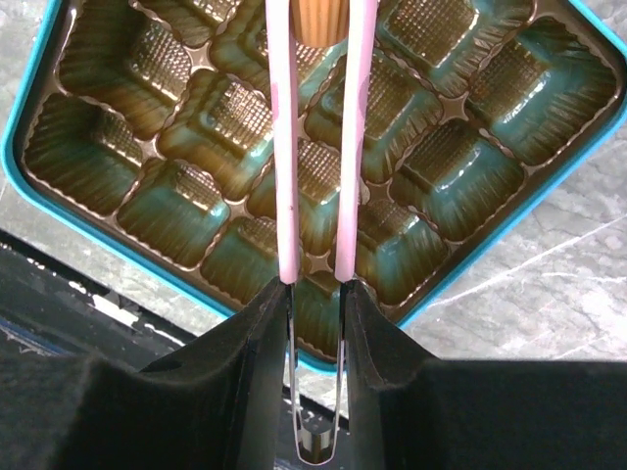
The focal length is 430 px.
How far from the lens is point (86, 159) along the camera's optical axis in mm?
211

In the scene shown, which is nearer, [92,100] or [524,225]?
[92,100]

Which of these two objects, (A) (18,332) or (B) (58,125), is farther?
(A) (18,332)

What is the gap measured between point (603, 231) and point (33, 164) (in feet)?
0.921

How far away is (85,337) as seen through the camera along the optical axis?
295 mm

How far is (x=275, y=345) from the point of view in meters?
0.086

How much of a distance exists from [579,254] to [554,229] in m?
0.023

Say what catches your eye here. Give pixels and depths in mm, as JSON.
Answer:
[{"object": "small tan cookie", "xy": [321, 20], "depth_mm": 102}, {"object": "open teal tin", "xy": [537, 186], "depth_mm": 160}]

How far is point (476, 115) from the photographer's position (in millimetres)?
197

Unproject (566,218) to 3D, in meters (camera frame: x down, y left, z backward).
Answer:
(-0.009, -0.136, -0.220)

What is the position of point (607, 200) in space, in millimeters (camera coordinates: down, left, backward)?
(-18, -154, -213)

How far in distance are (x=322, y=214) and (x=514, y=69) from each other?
0.113 m

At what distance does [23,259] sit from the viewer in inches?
10.65

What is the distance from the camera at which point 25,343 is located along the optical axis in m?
0.297

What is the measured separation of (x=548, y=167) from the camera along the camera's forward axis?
0.520 ft

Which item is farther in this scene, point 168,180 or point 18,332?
point 18,332

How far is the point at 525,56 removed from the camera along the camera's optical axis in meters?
0.184

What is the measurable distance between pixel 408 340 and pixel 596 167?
0.182m
